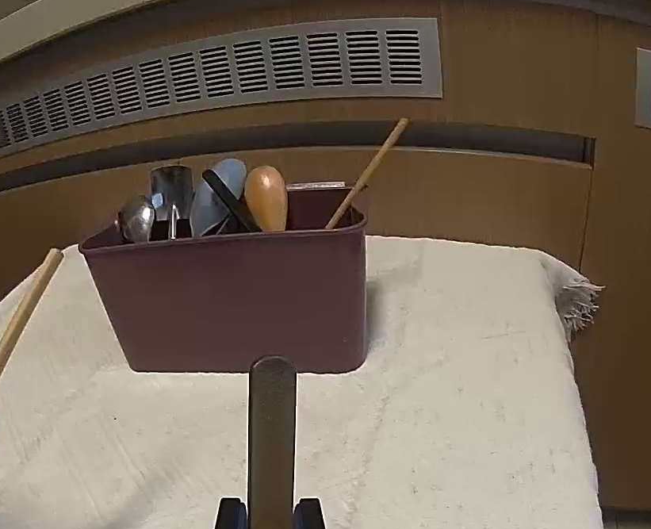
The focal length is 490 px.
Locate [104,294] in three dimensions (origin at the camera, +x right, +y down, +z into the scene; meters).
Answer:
(-0.150, 0.016, 0.309)

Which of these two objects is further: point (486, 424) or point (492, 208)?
point (492, 208)

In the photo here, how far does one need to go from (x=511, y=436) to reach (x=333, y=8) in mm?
396

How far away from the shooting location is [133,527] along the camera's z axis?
8.52 inches

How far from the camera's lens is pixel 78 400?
1.028 feet

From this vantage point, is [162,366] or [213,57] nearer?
[162,366]

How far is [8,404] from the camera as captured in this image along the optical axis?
315 millimetres

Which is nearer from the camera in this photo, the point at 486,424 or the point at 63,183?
the point at 486,424

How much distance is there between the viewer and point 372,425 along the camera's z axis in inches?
10.88

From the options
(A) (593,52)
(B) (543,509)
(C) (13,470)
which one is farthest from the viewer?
(A) (593,52)

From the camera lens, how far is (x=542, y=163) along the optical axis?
1.460 ft

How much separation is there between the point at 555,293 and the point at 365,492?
0.330 m

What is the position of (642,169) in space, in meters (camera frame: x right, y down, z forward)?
(0.318, -0.116, 0.414)

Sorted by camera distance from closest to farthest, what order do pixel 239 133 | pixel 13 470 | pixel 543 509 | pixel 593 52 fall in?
pixel 543 509 → pixel 13 470 → pixel 593 52 → pixel 239 133

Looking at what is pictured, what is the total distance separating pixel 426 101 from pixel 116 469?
0.408 m

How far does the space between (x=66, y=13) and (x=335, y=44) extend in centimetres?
29.8

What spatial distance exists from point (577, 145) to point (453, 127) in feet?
0.415

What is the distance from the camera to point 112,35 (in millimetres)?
476

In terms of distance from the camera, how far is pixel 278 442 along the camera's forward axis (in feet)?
0.318

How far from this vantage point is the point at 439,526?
0.211 meters

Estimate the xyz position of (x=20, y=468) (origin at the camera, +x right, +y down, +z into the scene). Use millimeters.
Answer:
(-202, 126, 256)

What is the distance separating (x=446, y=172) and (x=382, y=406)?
0.273 metres

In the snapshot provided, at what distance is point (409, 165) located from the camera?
484 millimetres
